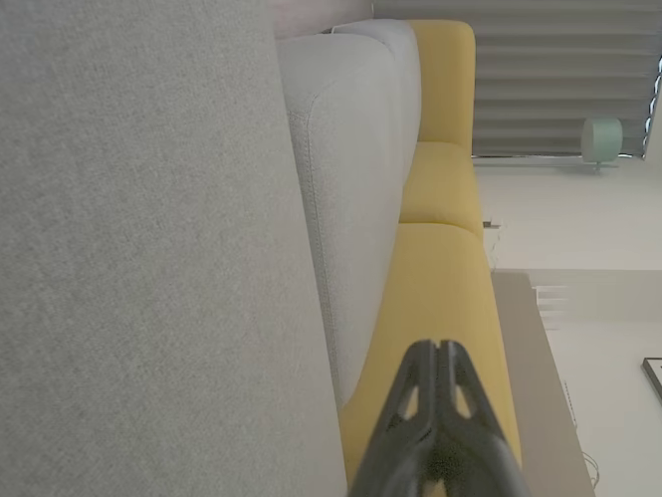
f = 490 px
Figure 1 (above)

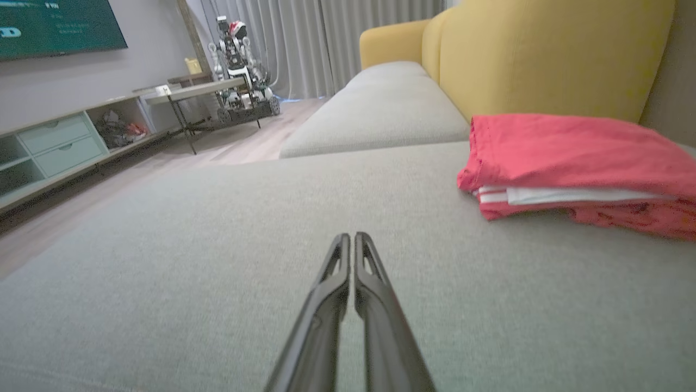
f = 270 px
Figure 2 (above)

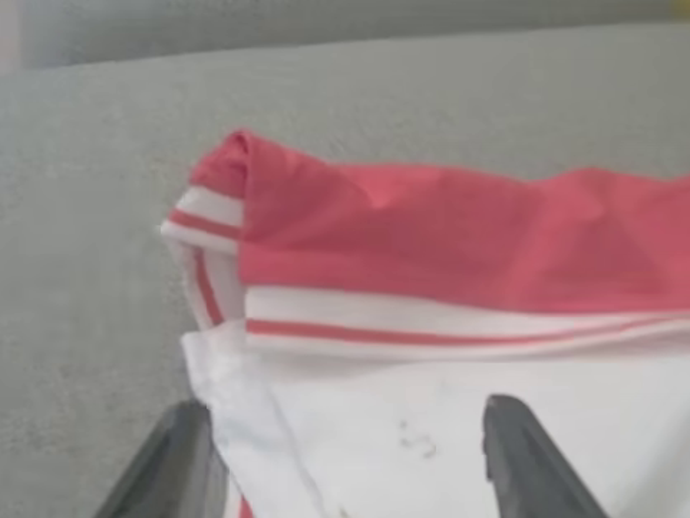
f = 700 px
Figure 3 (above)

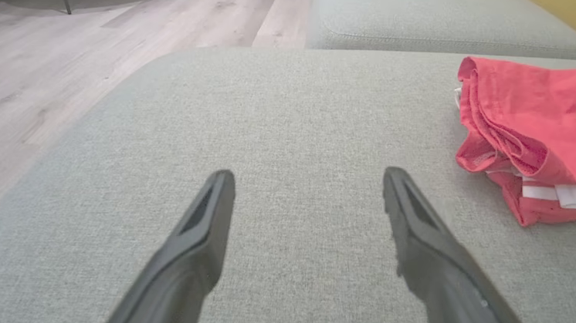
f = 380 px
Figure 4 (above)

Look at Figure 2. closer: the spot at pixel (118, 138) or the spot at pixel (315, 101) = spot at pixel (118, 138)
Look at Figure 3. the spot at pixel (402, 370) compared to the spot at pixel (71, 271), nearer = spot at pixel (402, 370)
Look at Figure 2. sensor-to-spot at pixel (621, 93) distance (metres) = 0.50
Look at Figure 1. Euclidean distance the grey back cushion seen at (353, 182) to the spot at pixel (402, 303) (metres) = 0.55
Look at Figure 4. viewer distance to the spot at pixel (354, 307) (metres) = 0.22
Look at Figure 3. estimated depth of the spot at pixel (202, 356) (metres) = 0.20
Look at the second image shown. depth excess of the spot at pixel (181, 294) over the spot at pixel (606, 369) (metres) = 0.11
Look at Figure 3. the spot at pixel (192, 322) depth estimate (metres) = 0.22
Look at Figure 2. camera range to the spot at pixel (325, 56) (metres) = 3.50
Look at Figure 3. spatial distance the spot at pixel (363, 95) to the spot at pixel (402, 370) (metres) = 0.19
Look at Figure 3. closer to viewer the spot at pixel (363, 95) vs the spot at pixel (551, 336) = spot at pixel (551, 336)
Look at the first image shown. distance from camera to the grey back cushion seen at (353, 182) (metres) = 0.80
